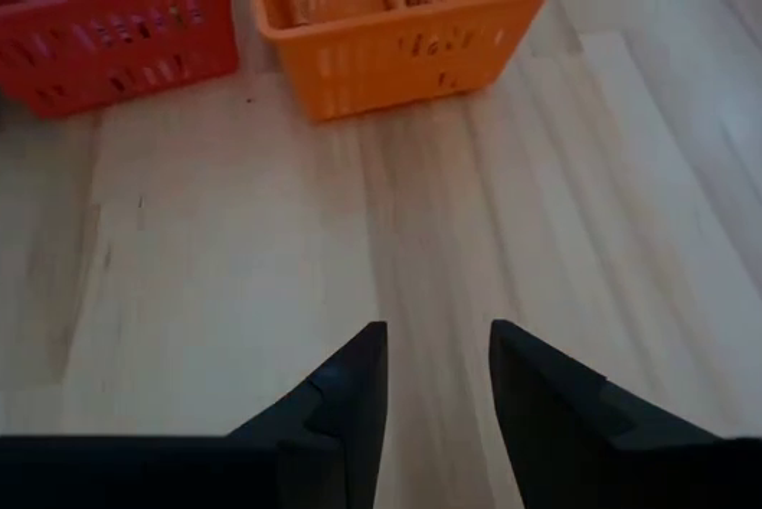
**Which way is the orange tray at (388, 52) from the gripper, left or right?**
Left.

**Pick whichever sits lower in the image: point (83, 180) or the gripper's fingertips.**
The gripper's fingertips.

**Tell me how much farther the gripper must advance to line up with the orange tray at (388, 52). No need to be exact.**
~4 in.

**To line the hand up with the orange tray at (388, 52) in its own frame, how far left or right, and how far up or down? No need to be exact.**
Left by 1 in, up by 3 in.

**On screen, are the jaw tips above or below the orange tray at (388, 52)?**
Below.

